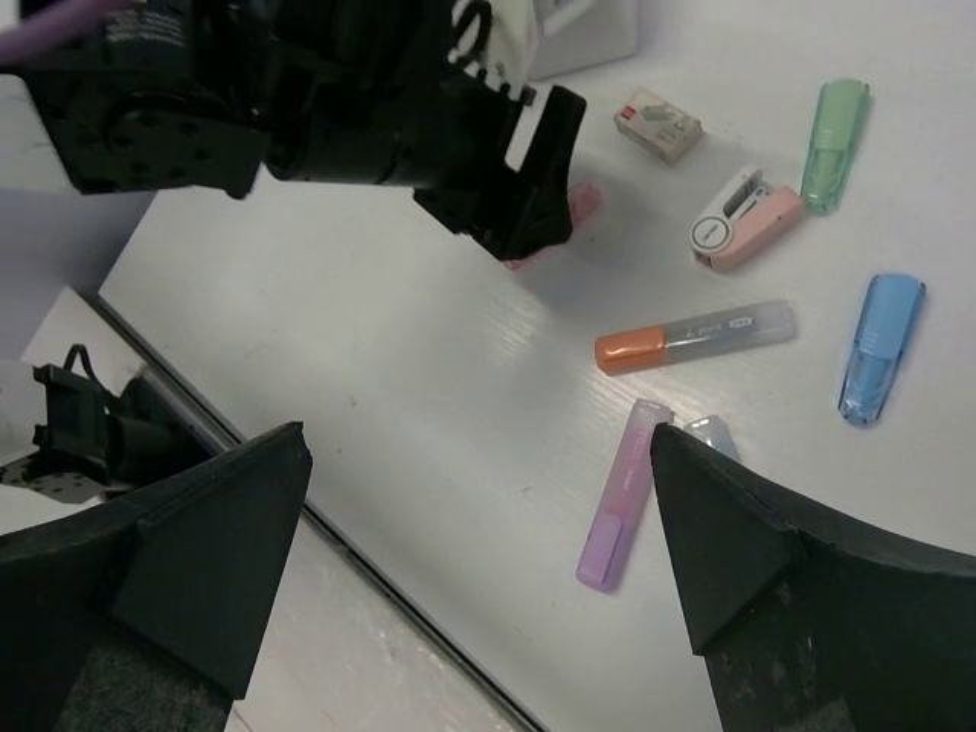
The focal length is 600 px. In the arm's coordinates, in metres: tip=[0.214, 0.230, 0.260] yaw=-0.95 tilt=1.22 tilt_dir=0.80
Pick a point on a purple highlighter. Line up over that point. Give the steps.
Purple highlighter: at (632, 479)
Going straight down, the gripper lands at: (670, 506)
Gap right in the picture ≈ -0.018 m
Gap up in the picture ≈ 0.016 m
Picture right, in the arm's axes = (cos(yaw), sin(yaw)) = (cos(-0.95), sin(-0.95)) = (0.582, -0.813)
Picture up, in the arm's axes = (-sin(yaw), cos(yaw)) = (0.813, 0.582)
Move = gap right × picture right + gap up × picture up = -0.018 × (0.582, -0.813) + 0.016 × (0.813, 0.582) = (0.003, 0.024) m
New position = tip + move = (0.214, 0.230) + (0.003, 0.024) = (0.217, 0.254) m
Length of the move = √(0.003² + 0.024²) = 0.024 m
Lined up before moving (within 0.02 m)? 0.024 ≥ 0.02, so no
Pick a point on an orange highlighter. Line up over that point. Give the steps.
Orange highlighter: at (764, 324)
Going straight down, the gripper lands at: (670, 506)
Gap right in the picture ≈ 0.066 m
Gap up in the picture ≈ 0.102 m
Picture right, in the arm's axes = (cos(yaw), sin(yaw)) = (cos(-0.95), sin(-0.95)) = (0.582, -0.813)
Picture up, in the arm's axes = (-sin(yaw), cos(yaw)) = (0.813, 0.582)
Move = gap right × picture right + gap up × picture up = 0.066 × (0.582, -0.813) + 0.102 × (0.813, 0.582) = (0.121, 0.006) m
New position = tip + move = (0.214, 0.230) + (0.121, 0.006) = (0.335, 0.236) m
Length of the move = √(0.121² + 0.006²) = 0.121 m
Lined up before moving (within 0.02 m)? 0.121 ≥ 0.02, so no
